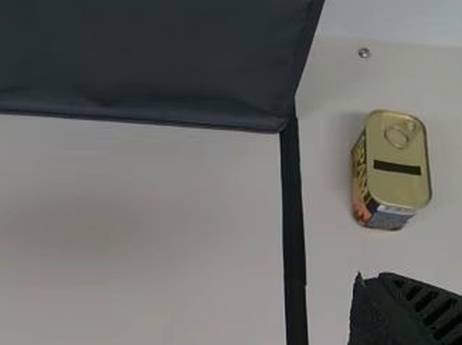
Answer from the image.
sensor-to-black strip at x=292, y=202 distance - 0.510 meters.
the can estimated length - 0.108 meters.
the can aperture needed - 0.065 meters.
